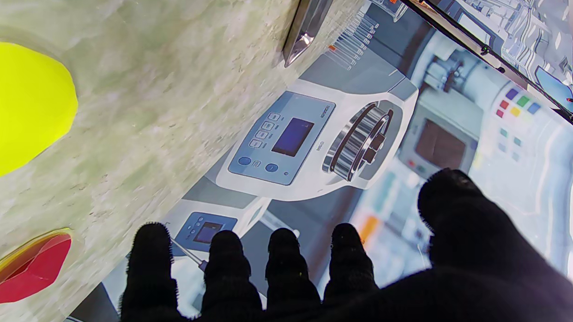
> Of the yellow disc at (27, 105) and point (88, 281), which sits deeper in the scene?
point (88, 281)
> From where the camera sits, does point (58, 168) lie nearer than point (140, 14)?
No.
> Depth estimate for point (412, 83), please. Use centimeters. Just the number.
94.1
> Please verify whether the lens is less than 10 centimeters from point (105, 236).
No.
